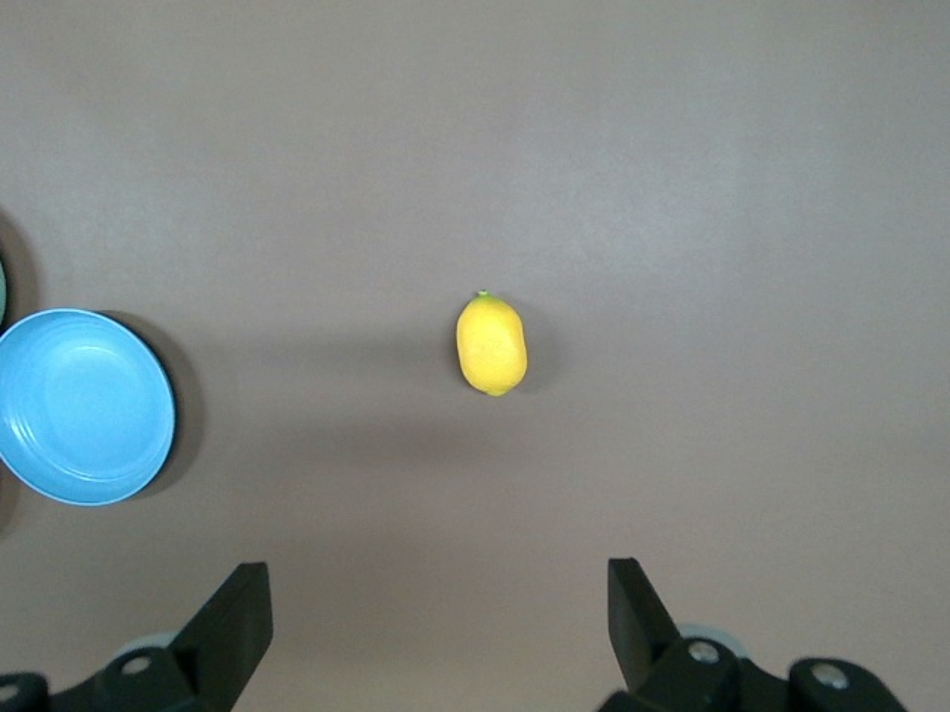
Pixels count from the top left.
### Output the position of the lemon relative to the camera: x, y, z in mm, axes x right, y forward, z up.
(10, 477, 21)

